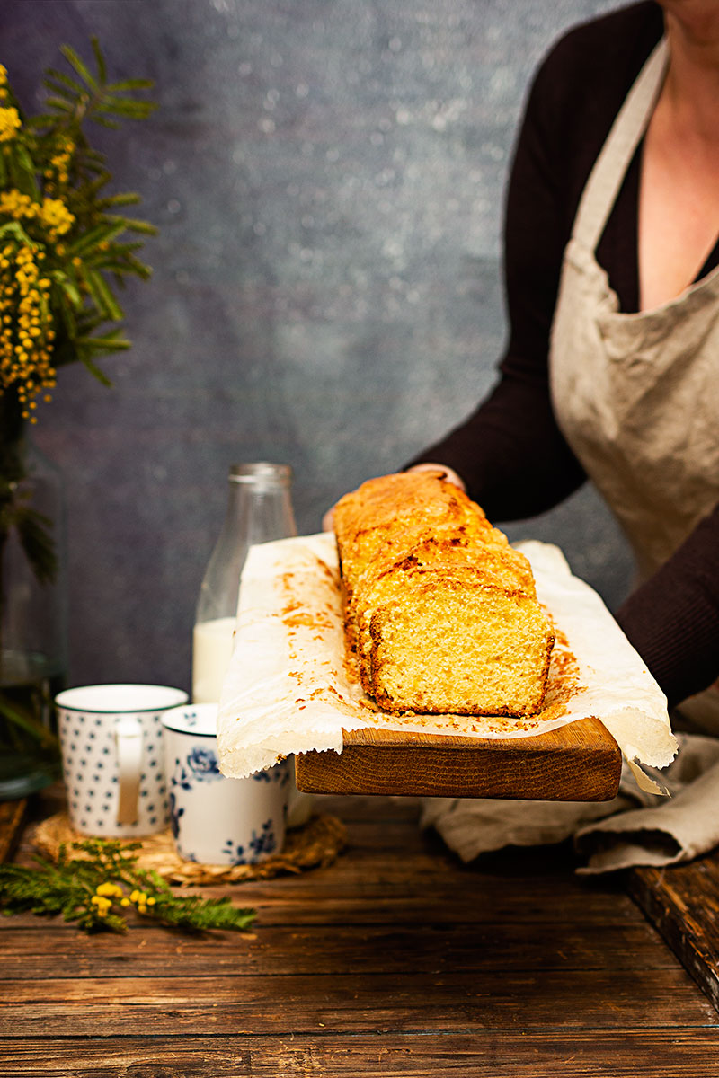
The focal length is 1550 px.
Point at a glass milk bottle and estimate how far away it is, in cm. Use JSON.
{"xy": [226, 565], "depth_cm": 122.2}
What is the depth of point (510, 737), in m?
0.852
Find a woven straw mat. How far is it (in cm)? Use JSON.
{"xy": [190, 872], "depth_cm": 107.5}
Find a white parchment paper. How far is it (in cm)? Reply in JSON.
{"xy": [331, 697], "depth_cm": 88.2}
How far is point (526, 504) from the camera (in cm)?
145.4
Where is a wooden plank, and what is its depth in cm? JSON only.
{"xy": [470, 766], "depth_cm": 84.6}
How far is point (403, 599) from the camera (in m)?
0.895
